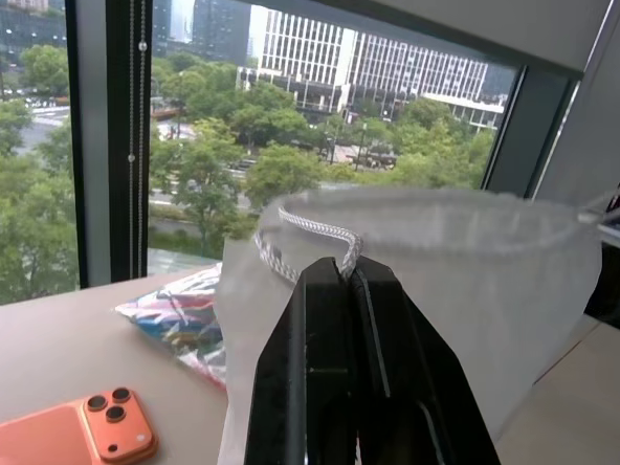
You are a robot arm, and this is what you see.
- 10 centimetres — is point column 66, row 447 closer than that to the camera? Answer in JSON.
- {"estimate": false}
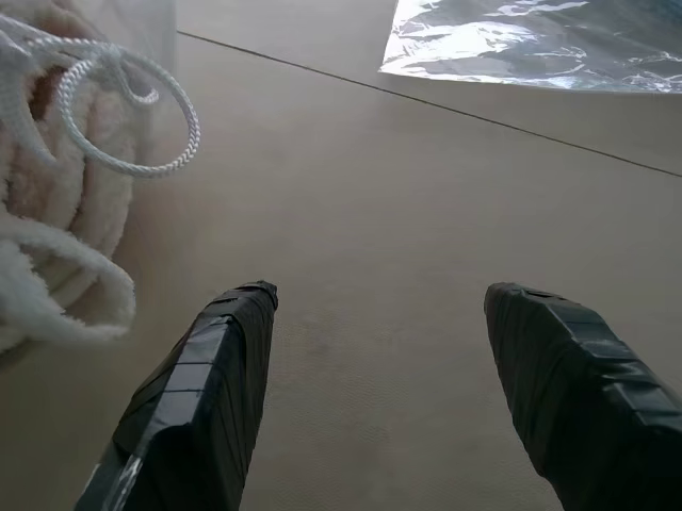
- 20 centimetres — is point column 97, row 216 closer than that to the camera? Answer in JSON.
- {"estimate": true}
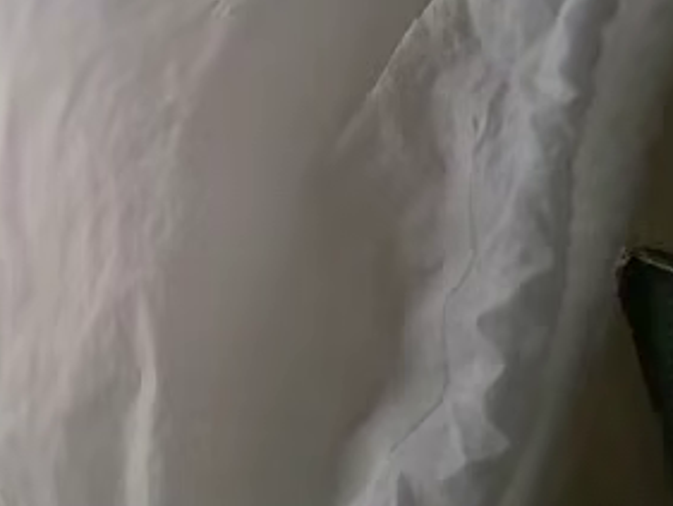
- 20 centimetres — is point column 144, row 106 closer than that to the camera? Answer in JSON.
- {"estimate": true}
